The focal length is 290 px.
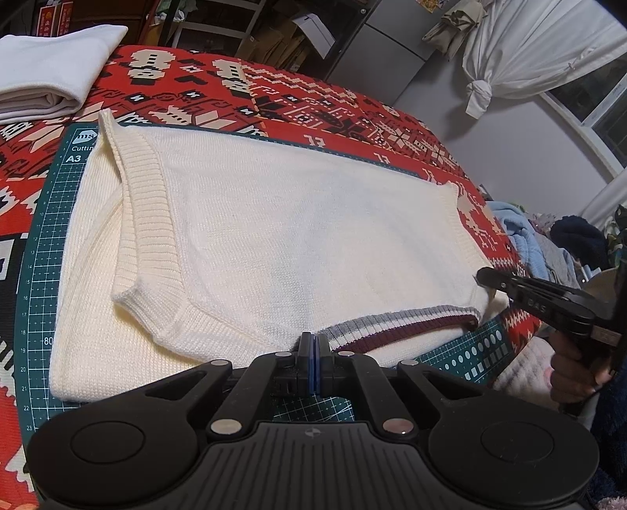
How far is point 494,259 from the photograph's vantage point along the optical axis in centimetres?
40.7

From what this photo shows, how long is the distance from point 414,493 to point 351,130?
440mm

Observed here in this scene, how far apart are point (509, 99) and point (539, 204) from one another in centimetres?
56.5

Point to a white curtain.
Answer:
[521,55]

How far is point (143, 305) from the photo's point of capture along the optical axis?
0.124 m

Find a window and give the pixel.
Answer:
[604, 98]

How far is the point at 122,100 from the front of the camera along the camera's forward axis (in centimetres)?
21.4

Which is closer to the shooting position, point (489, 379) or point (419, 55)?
point (489, 379)

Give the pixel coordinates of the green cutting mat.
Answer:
[38,275]

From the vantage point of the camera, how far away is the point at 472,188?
54.6cm

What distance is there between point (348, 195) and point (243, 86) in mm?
240

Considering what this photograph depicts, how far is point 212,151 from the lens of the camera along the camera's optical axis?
205 millimetres

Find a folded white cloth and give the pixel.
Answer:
[51, 82]

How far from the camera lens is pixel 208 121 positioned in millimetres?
256

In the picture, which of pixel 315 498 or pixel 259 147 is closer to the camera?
pixel 315 498

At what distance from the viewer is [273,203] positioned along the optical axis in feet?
0.686

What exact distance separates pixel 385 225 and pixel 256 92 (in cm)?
25.9

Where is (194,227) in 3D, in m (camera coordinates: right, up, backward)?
(-0.073, 0.028, -0.167)

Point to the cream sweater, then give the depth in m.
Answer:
(274,243), 0.192 m

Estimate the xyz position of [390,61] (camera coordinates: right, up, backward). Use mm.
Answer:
(452, 1254, -1343)

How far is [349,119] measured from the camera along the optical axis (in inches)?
16.51
